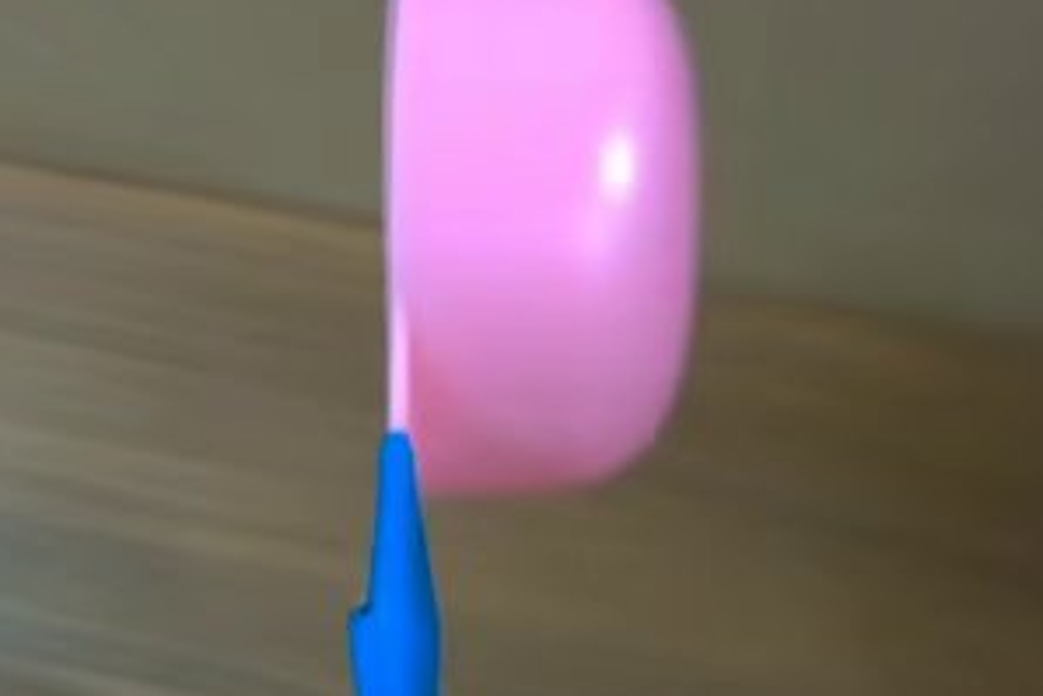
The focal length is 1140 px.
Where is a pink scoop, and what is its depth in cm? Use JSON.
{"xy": [537, 75], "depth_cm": 12.5}
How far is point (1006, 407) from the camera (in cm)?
47.5
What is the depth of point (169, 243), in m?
0.500
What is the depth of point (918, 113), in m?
0.412
